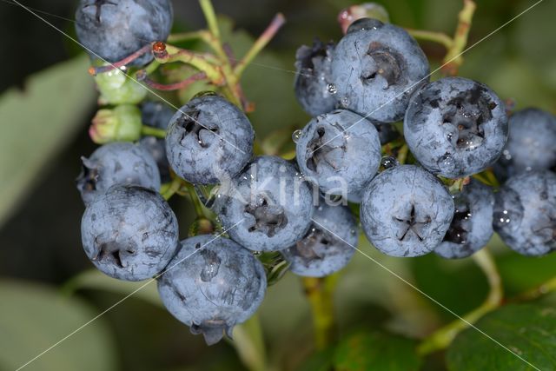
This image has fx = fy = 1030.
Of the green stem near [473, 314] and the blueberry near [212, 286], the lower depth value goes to the blueberry.
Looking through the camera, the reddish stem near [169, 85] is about 14 cm away.
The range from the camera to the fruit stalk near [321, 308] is 16 cm.
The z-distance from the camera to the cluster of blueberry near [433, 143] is 12 cm.
